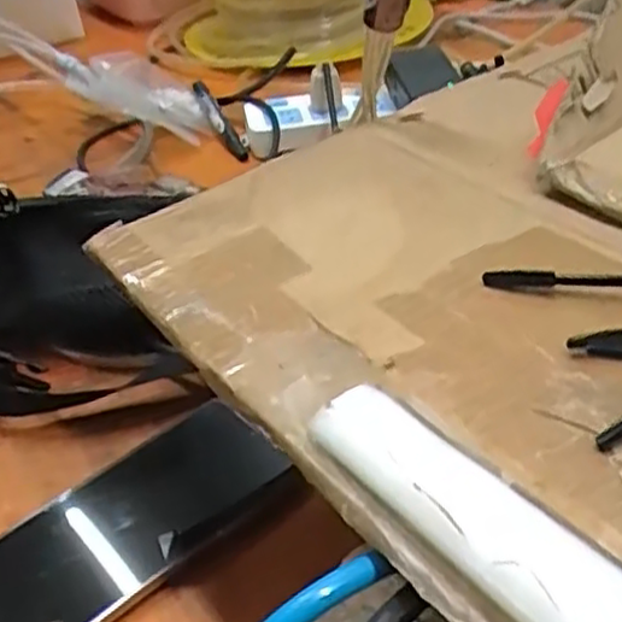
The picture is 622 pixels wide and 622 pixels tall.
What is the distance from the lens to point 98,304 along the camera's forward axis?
50.6 cm

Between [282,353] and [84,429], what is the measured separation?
22.8cm

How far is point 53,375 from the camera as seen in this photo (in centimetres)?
50.4

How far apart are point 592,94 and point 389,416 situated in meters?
0.21

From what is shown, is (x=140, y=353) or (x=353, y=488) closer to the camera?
(x=353, y=488)

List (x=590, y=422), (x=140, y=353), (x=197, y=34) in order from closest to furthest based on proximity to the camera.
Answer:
(x=590, y=422) < (x=140, y=353) < (x=197, y=34)

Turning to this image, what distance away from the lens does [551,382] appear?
0.26 m

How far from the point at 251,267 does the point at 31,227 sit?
0.739 feet

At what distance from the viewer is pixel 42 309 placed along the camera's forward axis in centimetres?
50.2

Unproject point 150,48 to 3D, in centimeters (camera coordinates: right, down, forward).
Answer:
(-19.3, -31.5, 97.7)

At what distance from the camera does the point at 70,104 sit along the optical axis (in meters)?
0.86

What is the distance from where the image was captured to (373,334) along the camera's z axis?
29.1cm

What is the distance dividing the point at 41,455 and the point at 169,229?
0.557ft

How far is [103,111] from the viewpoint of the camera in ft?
2.79

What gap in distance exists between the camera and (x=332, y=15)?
910 millimetres

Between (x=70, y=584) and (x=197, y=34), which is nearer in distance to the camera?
(x=70, y=584)

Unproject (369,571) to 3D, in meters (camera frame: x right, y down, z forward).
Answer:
(0.016, 0.070, 0.222)

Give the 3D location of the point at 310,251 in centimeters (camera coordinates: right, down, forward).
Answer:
(0.0, -2.5, 34.2)

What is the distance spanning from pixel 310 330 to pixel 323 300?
0.02m

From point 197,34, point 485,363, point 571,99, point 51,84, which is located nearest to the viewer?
point 485,363

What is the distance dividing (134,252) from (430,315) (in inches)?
5.47

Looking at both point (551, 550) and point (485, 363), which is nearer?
point (551, 550)

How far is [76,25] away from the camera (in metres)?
1.33
